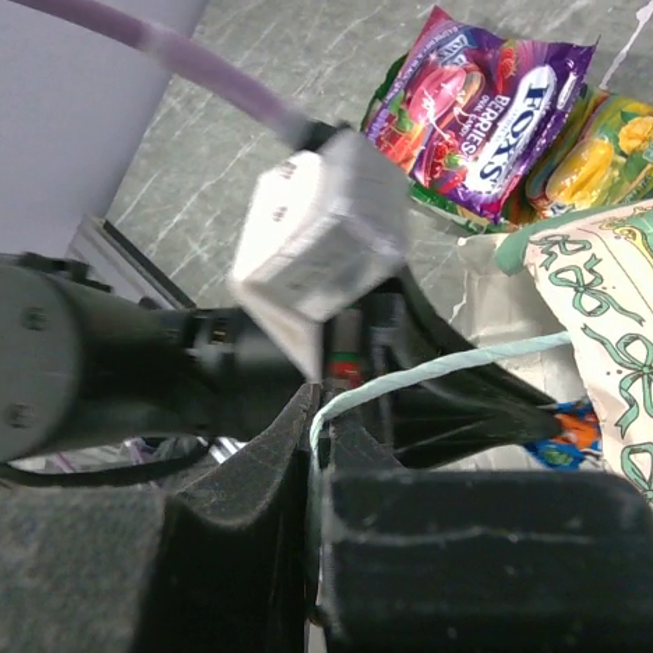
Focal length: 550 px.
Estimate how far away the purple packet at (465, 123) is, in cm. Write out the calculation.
Actual size ≈ 12.2 cm
Edges: (429, 188), (513, 41)
Apparent size = √((513 - 429)² + (188 - 41)²) = 169 px
Depth = focal length · actual size / apparent size = 550 · 12.2 / 169 = 39.7 cm
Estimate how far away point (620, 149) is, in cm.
37.0
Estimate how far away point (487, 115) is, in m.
0.403
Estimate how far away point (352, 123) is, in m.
0.535
